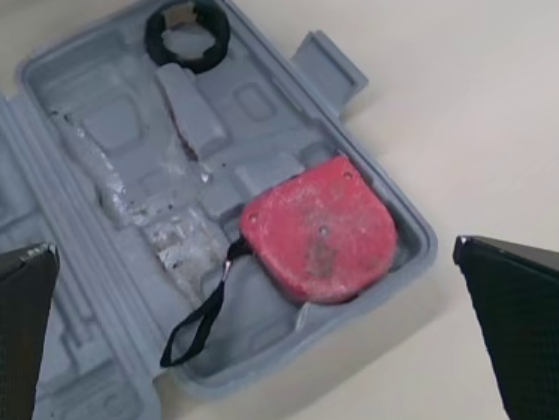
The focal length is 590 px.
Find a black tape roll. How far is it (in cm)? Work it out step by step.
Location: (183, 14)
Opposite edges: (145, 36), (229, 36)
Size in the image = 229 − 145 = 84 px
Physical size ≈ 4.5 cm
Distance from the camera = focal length × physical size ÷ size in the image = 590 × 4.5 ÷ 84 = 31.6 cm
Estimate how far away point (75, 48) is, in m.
0.321
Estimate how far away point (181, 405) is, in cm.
23.4
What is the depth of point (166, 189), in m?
0.279
